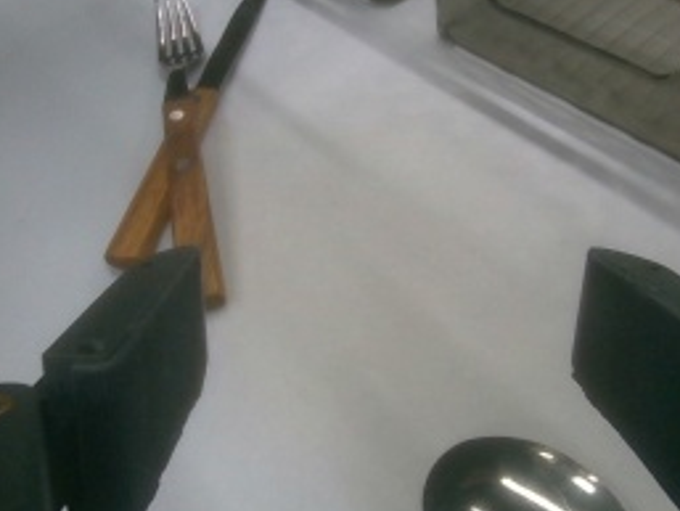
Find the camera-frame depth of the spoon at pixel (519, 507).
0.157 m.
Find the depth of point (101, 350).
0.067 m.
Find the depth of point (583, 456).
0.163 m.
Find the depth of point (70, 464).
0.067 m.
